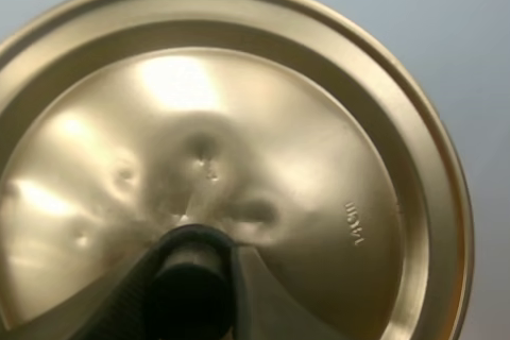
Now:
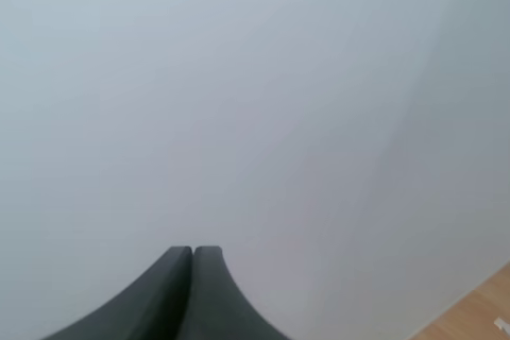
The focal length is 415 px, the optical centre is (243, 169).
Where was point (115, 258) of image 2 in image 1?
hidden
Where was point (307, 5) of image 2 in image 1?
[415, 36]
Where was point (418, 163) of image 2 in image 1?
[506, 199]
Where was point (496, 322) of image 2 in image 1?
out of view
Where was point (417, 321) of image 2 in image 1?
out of view
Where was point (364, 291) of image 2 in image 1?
hidden
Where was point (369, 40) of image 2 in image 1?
[473, 74]
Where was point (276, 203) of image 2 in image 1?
hidden
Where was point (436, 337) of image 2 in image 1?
out of view
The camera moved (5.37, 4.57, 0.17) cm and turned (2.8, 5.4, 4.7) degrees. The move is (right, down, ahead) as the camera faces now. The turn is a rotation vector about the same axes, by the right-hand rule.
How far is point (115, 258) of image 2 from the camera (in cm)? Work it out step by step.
In image 1: hidden, so can't triangulate
Depth by eye ≈ 43.1 cm
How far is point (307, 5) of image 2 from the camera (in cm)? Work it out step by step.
In image 1: (415, 36)
Lens distortion: small
Without the rotation = (415, 36) rotated by (-2.8, -5.4, -4.7) degrees = (359, 51)
Disparity in x = 359 - 307 = 52 px
Pixels from centre = 359 - 243 = 116 px
Depth = (focal length · move right - pixels from centre · move ahead) / disparity = (415 · 5.37 - 116 · 0.17) / 52 = (2228.55 - 19.72) / 52 = 2208.83 / 52 = 42.5 cm
